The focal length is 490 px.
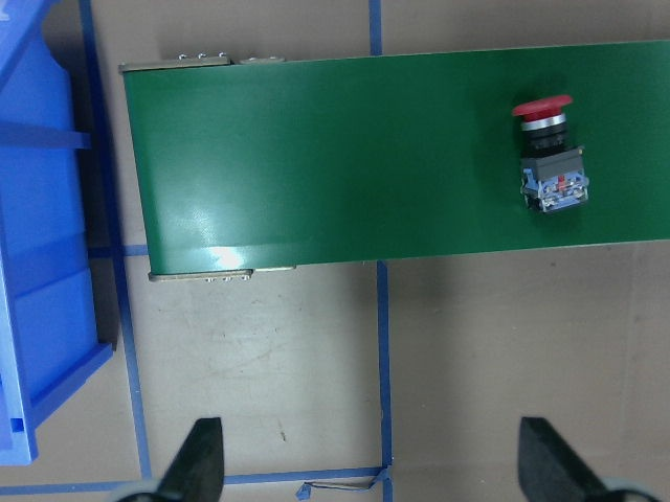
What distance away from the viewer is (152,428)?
0.473 metres

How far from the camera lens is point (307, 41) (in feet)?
1.341

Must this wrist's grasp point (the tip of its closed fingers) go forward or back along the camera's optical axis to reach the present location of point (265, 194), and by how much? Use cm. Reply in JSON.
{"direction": "forward", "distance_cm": 20.3}

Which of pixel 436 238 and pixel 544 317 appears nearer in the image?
pixel 436 238

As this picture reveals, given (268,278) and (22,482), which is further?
(22,482)

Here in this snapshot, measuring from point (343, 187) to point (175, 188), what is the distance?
0.410ft

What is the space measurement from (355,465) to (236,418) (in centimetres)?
12.8

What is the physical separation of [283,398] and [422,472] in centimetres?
16.1

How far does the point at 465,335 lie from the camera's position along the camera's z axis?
1.522 feet

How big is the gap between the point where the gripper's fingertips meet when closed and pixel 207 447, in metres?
0.057

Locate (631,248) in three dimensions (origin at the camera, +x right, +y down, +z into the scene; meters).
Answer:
(0.274, -0.004, 0.452)

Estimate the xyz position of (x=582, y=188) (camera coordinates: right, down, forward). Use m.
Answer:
(0.175, -0.046, 0.346)

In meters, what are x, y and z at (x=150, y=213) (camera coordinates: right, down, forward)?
(-0.140, -0.029, 0.364)

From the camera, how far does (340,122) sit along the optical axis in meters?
0.355

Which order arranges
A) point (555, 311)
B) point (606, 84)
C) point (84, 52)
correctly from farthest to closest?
point (555, 311) → point (84, 52) → point (606, 84)

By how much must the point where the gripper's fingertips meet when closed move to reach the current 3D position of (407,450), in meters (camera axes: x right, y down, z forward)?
(0.058, 0.140, 0.325)

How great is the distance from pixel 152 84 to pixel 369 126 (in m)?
0.157

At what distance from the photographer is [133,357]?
458mm

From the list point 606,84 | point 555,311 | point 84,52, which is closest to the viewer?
point 606,84

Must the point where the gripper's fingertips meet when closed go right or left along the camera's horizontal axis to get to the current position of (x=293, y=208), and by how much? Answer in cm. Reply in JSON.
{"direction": "left", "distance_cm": 4.6}

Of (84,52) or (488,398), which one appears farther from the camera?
(488,398)

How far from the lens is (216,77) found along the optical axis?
0.346 meters

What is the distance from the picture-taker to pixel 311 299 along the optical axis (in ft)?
1.485

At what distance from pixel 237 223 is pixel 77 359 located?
18.6 cm

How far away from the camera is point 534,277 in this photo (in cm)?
45.5

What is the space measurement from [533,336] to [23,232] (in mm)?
436

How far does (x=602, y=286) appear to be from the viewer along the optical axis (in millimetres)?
458
